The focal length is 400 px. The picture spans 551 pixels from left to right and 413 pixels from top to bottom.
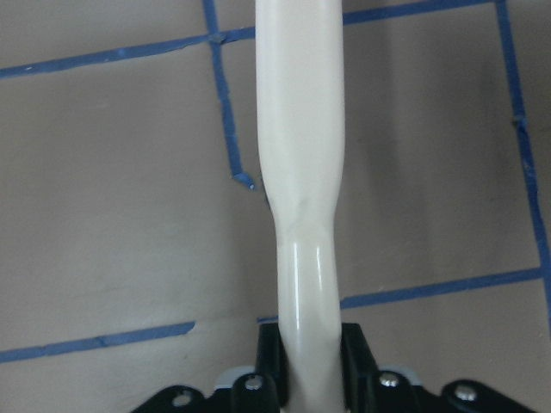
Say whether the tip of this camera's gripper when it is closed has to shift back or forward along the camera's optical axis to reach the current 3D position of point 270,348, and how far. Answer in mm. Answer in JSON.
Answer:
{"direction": "back", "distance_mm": 22}

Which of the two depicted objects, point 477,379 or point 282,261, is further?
point 477,379

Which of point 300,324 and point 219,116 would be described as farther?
point 219,116

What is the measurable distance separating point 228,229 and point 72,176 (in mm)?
140

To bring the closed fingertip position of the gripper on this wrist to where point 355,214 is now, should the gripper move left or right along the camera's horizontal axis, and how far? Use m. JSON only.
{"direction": "right", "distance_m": 0.053}

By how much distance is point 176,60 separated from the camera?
33.8 centimetres

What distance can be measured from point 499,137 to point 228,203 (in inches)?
9.32

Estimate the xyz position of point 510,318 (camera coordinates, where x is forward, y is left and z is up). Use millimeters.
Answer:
(340, -199, -95)

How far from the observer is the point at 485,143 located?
33.8 centimetres

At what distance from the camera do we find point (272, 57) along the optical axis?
0.568 feet

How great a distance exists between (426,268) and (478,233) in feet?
0.173

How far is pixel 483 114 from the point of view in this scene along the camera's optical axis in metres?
0.338

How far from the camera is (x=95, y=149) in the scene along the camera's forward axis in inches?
13.33

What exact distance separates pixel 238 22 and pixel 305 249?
252mm

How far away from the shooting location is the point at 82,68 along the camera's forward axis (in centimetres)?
33.8

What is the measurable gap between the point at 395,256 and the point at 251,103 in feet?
0.584

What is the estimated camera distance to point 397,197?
1.111ft

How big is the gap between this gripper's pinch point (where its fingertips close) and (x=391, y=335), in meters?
0.205

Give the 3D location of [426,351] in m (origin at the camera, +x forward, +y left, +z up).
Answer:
(0.340, -0.127, -0.122)

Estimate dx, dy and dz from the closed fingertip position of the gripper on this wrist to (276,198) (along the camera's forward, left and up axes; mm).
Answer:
(11, 13, 62)

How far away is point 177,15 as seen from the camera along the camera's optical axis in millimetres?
338

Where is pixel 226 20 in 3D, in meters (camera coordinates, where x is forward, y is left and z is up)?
(0.338, 0.043, 0.159)

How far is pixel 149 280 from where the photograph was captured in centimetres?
33.9

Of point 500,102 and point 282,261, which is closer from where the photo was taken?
point 282,261

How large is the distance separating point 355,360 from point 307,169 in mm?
77
